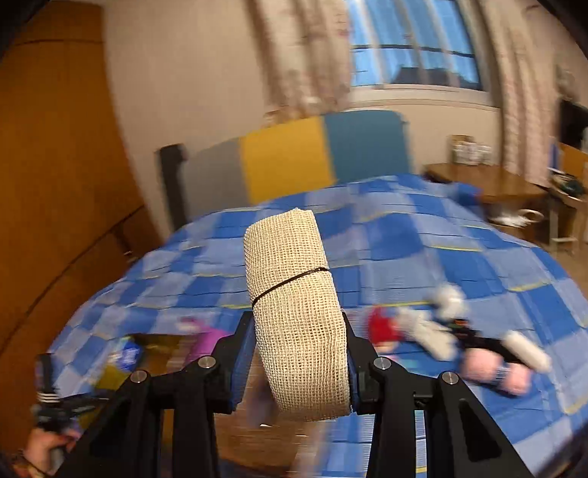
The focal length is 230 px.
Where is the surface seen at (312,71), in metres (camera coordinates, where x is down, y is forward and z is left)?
(-0.807, 0.911, -0.089)

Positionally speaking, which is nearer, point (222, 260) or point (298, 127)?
point (222, 260)

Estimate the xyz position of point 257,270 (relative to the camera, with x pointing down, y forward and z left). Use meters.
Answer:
(0.015, 0.112, 0.018)

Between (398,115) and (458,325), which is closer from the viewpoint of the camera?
(458,325)

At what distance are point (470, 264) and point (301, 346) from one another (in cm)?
53.9

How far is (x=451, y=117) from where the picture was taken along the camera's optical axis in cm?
101.4

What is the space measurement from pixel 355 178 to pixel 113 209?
4.509ft

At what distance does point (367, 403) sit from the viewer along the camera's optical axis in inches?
2.36

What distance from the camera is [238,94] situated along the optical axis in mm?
1081

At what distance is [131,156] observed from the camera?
126.9 cm

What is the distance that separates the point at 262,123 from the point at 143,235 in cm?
106.1

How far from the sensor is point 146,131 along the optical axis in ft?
3.901

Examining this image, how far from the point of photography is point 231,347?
0.086 m

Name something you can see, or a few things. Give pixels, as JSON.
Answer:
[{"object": "bed", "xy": [523, 256]}]

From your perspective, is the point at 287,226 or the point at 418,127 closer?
the point at 287,226

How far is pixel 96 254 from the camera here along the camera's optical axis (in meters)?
0.946

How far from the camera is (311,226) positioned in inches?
4.67
